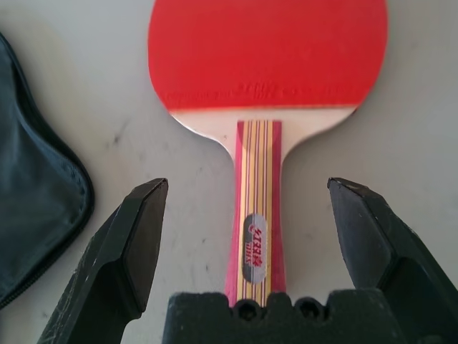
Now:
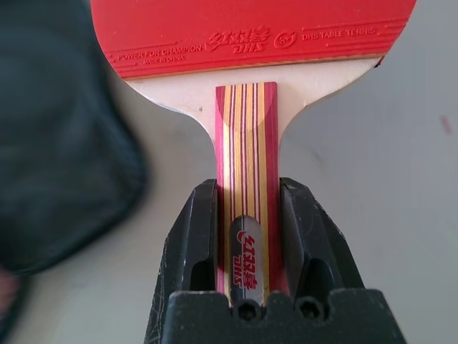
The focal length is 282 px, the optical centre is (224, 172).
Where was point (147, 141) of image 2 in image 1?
[89, 156]
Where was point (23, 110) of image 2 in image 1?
out of view
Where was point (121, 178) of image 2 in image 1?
[67, 197]
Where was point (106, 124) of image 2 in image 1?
[44, 147]
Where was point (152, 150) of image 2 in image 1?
[95, 164]
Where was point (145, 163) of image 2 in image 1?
[90, 178]
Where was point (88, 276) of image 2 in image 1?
[51, 303]
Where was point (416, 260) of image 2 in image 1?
hidden
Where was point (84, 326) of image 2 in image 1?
out of view
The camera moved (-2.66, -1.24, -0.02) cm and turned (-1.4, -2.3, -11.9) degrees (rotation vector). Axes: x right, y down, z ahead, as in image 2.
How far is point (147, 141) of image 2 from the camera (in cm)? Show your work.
Same point in image 1: (89, 156)
Lens distortion: small
With the camera's turn undone = (89, 156) rotated by (1.4, 2.3, 11.9) degrees = (109, 124)
Parallax in x = 109 − 147 = -38 px
Pixels from centre = 109 − 224 = -115 px
Depth = (focal length × move right − pixels from centre × move ahead) / parallax = (282 × (-2.66) − (-115) × (-0.02)) / (-38) = (-750.12 − 2.3) / (-38) = -752.42 / (-38) = 19.8 cm
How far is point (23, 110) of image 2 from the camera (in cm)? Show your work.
Same point in image 1: out of view, so can't triangulate
Depth by eye ≈ 21.2 cm
